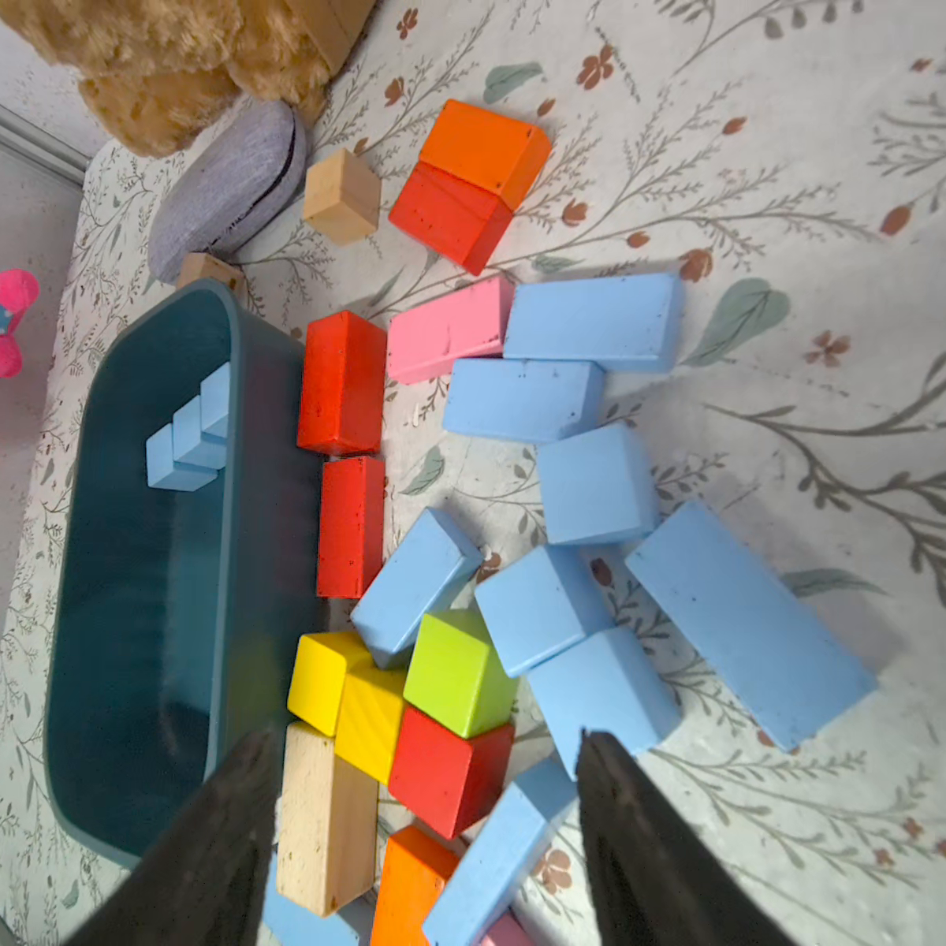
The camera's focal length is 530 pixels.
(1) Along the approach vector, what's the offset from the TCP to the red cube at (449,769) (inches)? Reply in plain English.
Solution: The gripper's remaining advance to be level with the red cube at (449,769) is 2.1 in.
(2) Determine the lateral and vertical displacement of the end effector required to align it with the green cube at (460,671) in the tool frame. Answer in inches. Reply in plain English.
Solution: In the gripper's frame, pointing the fingers straight at the green cube at (460,671) calls for a shift of 0.4 in right and 2.1 in down.
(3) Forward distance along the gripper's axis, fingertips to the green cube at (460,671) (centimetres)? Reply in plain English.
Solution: In the pointing direction, the distance still to close between the jaws and the green cube at (460,671) is 7.1 cm.
